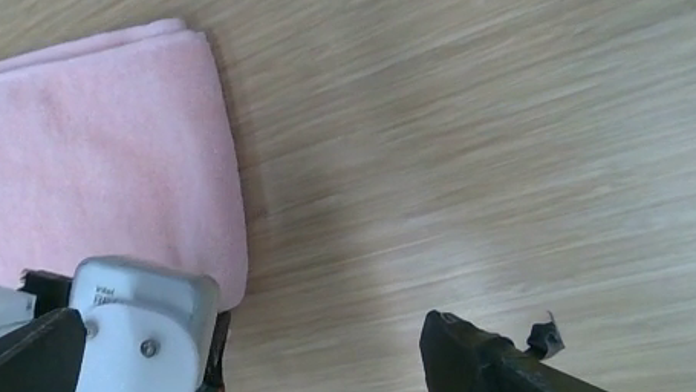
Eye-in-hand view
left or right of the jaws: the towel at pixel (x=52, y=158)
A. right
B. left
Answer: B
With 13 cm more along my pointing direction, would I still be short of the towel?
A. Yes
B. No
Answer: A
